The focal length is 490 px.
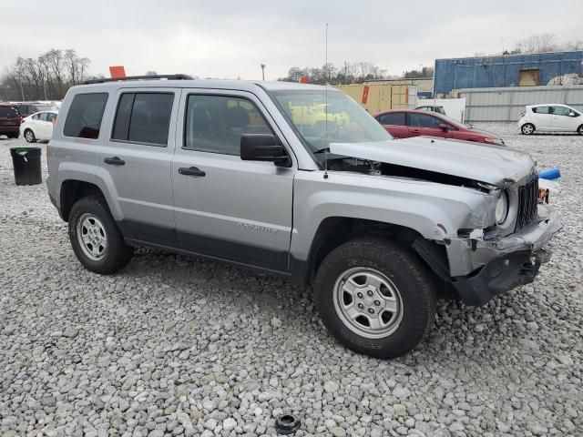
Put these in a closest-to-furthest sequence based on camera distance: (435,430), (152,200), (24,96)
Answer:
(435,430) → (152,200) → (24,96)

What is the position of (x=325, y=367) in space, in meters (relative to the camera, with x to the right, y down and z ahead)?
(0.24, 1.04, 3.39)

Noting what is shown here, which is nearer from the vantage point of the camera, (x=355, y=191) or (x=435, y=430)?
(x=435, y=430)

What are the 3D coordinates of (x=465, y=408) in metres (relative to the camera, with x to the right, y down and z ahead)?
(1.06, 1.15, 2.95)

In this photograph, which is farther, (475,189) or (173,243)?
(173,243)

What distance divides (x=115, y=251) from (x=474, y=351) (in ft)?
11.3

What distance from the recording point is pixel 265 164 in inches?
146

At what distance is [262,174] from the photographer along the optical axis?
3.70 m

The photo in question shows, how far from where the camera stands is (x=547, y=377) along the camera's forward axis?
10.7 ft

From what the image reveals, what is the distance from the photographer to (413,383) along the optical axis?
10.5ft

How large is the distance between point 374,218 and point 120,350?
2128 mm

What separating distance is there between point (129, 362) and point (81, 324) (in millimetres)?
848

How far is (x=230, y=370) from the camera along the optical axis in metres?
3.38

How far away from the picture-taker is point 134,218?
4582mm

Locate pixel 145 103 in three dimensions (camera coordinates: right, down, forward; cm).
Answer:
(-135, -106, 448)

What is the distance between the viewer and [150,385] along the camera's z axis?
3.21 metres

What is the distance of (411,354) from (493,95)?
112 feet

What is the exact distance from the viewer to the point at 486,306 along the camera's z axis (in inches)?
168

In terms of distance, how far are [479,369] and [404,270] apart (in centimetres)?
91

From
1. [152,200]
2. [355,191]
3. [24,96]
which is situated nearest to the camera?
[355,191]

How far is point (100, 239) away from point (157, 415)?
102 inches

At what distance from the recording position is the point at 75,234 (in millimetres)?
5133

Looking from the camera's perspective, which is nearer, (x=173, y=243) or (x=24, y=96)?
(x=173, y=243)
